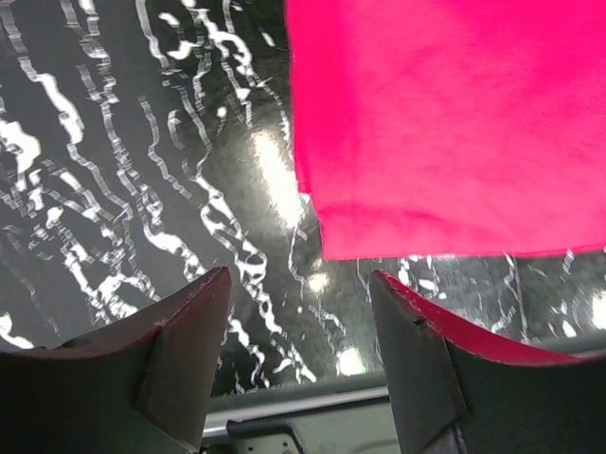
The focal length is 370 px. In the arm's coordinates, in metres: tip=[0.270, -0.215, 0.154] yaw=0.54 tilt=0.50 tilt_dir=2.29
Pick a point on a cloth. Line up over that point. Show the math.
Cloth: at (451, 115)
Where the gripper would land: (319, 192)
Error right in the picture ~ 0.082 m
Error up in the picture ~ 0.057 m
Picture right, in the arm's axes = (cos(yaw), sin(yaw)) = (cos(0.54), sin(0.54)) = (0.858, 0.514)
Picture up, in the arm's axes = (-sin(yaw), cos(yaw)) = (-0.514, 0.858)
Move = error right * picture right + error up * picture up = 0.082 * (0.858, 0.514) + 0.057 * (-0.514, 0.858) = (0.041, 0.091) m
Goal = tip + move = (0.270, -0.215) + (0.041, 0.091) = (0.311, -0.124) m
Distance to move = sqrt(0.041**2 + 0.091**2) = 0.100 m
Lined up before moving (within 0.02 m)? 0.100 >= 0.02, so no
